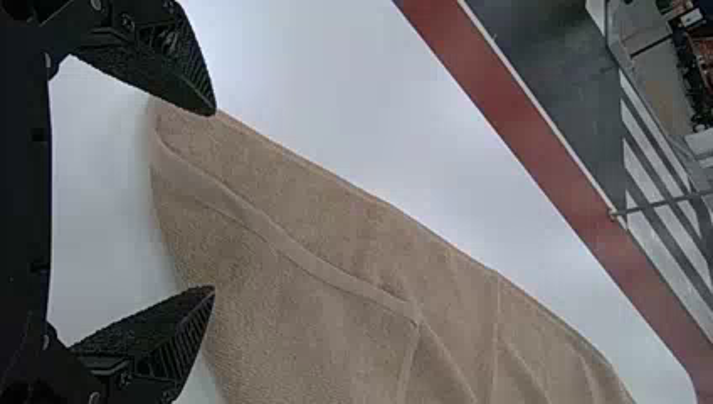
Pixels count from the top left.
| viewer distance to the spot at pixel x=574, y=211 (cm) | 272.0 |
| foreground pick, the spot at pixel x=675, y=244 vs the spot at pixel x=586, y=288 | spot at pixel x=586, y=288 |
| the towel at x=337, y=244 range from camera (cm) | 30.9 |
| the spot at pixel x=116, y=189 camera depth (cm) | 22.9 |
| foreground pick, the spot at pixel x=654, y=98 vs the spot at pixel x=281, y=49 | spot at pixel x=281, y=49 |
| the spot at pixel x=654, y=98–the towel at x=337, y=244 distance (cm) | 803.5 |
